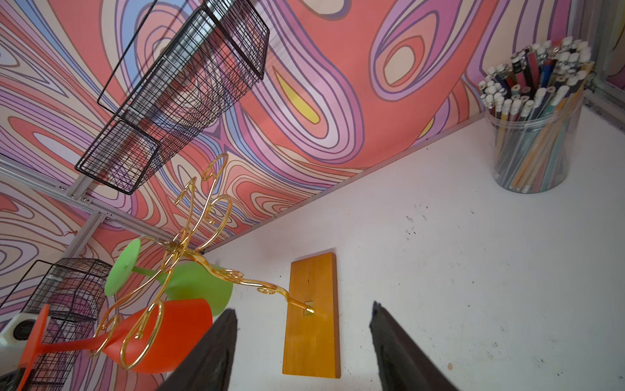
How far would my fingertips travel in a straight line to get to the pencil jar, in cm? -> 37.3
